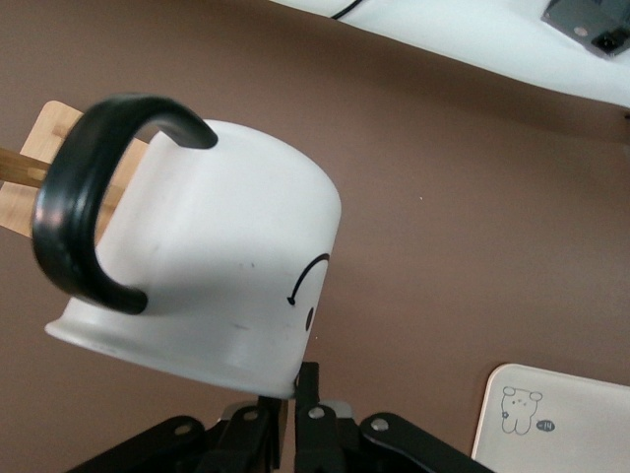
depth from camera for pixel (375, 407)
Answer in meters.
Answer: The depth is 0.502m.
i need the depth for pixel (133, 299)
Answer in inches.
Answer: Maybe 4.1in.
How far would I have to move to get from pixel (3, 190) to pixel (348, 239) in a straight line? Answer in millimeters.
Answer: 417mm or so.
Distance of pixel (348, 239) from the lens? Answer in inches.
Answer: 19.7in from the camera.
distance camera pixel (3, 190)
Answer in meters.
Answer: Somewhere near 0.443m.
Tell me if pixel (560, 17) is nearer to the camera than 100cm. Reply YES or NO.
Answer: YES
